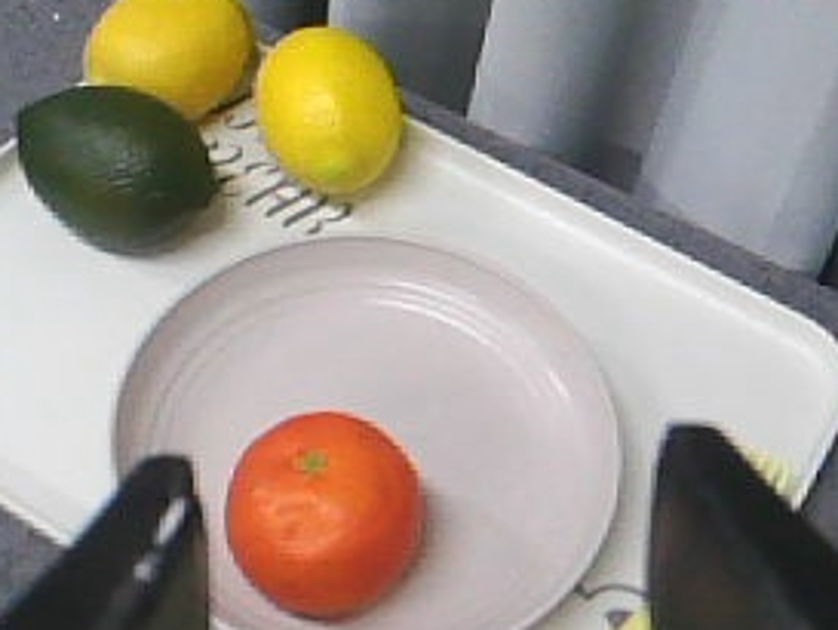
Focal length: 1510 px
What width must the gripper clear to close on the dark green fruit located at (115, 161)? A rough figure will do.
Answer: 80 mm.
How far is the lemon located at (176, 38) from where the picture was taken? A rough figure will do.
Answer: 681 mm.
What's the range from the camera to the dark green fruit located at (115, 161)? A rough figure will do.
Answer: 622 mm.
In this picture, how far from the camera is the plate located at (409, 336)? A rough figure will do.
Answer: 646 mm.
